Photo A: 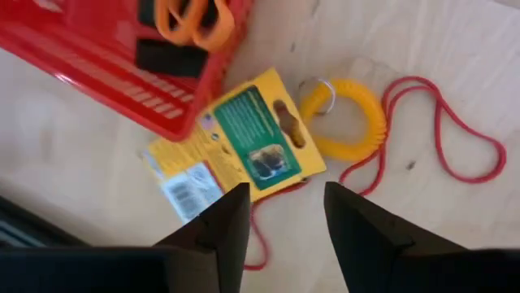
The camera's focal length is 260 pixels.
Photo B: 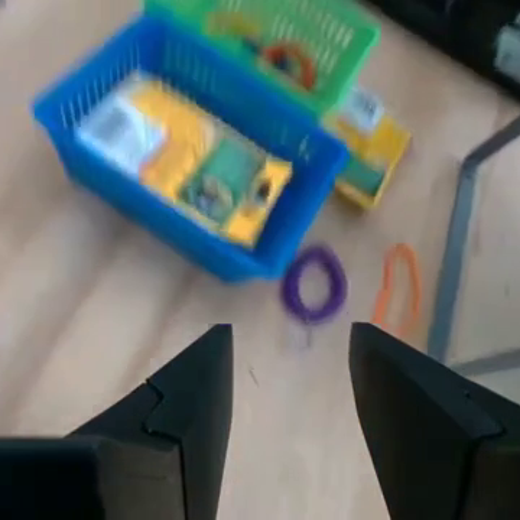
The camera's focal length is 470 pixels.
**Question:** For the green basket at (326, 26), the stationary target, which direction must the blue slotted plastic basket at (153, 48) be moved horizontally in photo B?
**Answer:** right

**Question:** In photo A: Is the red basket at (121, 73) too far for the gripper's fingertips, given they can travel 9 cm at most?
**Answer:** Yep

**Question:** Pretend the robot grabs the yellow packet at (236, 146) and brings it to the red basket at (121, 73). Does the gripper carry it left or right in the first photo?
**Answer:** left

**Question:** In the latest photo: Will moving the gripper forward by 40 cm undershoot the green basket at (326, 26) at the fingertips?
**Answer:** Nope

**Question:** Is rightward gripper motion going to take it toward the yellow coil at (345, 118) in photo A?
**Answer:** Yep

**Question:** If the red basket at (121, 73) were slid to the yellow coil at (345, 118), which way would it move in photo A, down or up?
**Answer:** down

